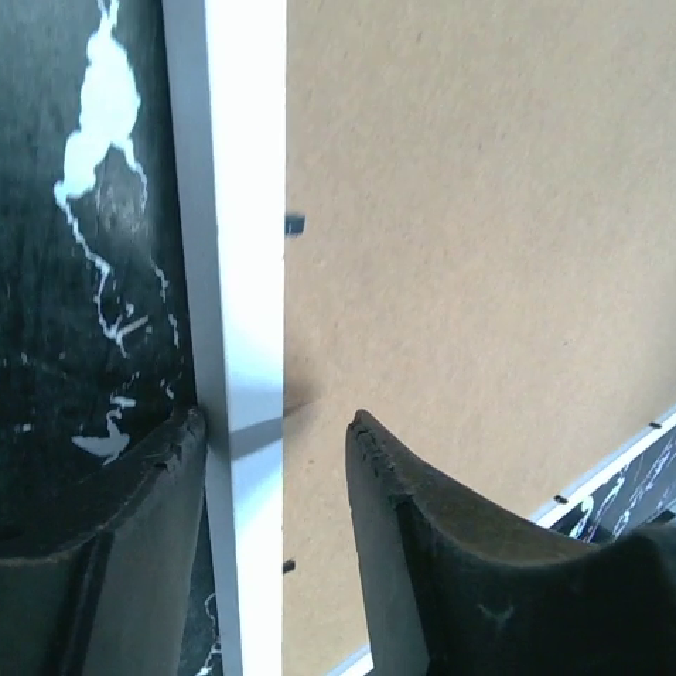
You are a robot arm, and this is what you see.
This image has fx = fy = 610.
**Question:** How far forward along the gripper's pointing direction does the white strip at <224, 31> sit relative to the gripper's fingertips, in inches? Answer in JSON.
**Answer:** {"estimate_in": 0.8}

